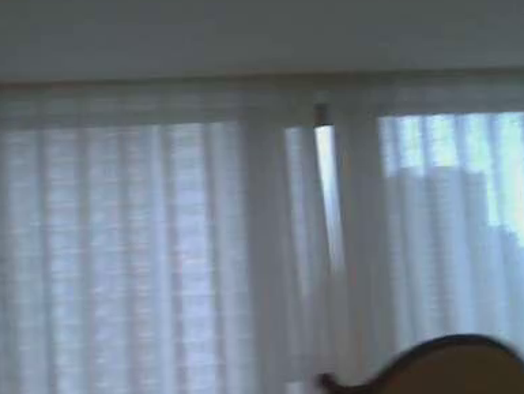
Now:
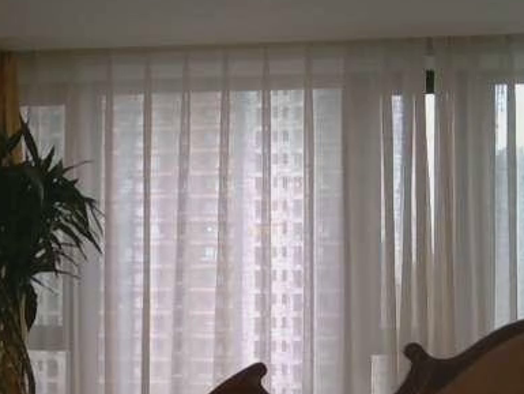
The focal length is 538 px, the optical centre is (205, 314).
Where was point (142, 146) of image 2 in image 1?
[39, 184]
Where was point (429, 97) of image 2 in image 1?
[321, 129]
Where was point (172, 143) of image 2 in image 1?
[71, 179]
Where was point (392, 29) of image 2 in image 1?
[282, 65]
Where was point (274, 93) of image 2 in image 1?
[172, 127]
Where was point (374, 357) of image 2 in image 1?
[289, 385]
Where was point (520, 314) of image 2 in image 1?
[420, 335]
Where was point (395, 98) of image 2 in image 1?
[290, 131]
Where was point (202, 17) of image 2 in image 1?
[92, 52]
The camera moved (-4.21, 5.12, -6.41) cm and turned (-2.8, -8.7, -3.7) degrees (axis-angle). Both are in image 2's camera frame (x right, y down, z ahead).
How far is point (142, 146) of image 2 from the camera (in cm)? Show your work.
Match in image 1: (39, 184)
Lens distortion: small
Without the rotation = (39, 184) rotated by (2.8, 8.7, 3.7) degrees = (133, 153)
Parallax in x = 133 - 142 = -9 px, too small to triangulate
Estimated depth ~ 258.7 cm
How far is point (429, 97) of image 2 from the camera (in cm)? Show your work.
Match in image 1: (321, 129)
Lens distortion: small
Without the rotation = (321, 129) rotated by (2.8, 8.7, 3.7) degrees = (427, 100)
Parallax in y = 100 - 97 = 3 px, too small to triangulate
Estimated depth ~ 250.8 cm
